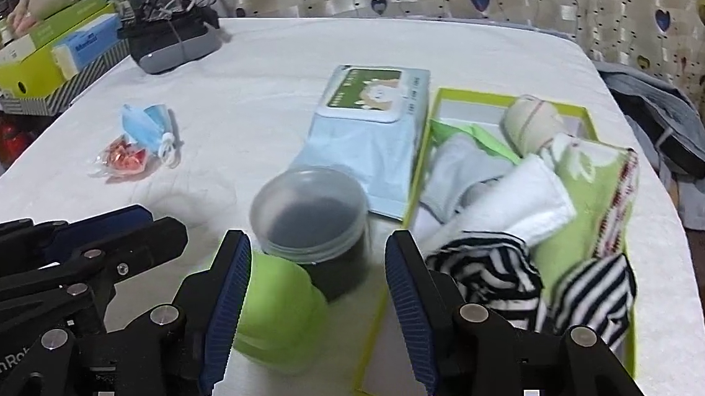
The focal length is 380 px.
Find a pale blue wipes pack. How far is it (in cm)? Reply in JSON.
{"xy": [366, 127], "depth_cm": 26.2}
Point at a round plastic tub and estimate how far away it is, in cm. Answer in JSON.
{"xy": [308, 214], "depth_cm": 22.3}
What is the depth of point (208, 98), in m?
0.461
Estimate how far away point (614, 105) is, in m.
0.345
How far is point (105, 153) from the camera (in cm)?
36.1
